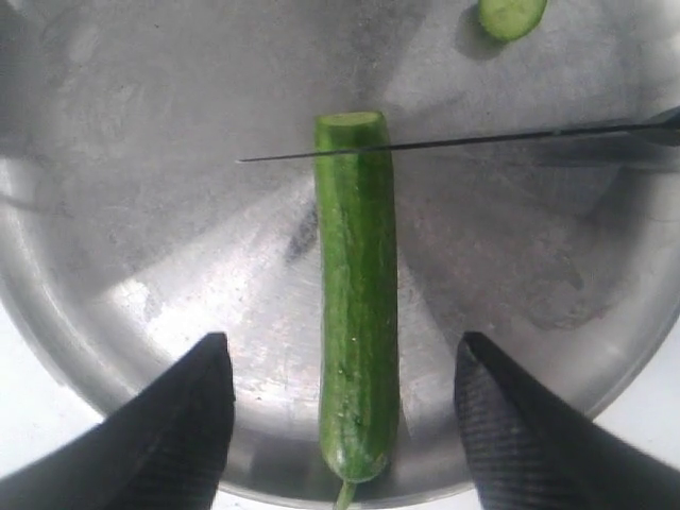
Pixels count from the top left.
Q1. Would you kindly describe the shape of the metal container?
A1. The metal container is round.

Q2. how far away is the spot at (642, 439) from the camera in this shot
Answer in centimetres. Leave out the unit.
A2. 21.0

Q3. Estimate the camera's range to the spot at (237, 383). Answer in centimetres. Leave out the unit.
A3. 20.0

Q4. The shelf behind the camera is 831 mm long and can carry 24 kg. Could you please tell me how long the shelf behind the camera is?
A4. The shelf behind the camera is 831 mm long.

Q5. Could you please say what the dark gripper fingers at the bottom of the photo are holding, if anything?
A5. The two dark fingers are apart and do not appear to be holding anything.

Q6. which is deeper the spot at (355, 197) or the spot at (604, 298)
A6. spot at (604, 298)

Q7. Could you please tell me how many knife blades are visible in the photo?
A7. There is one knife blade visible.

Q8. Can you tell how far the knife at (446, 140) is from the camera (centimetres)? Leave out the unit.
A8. 19.5

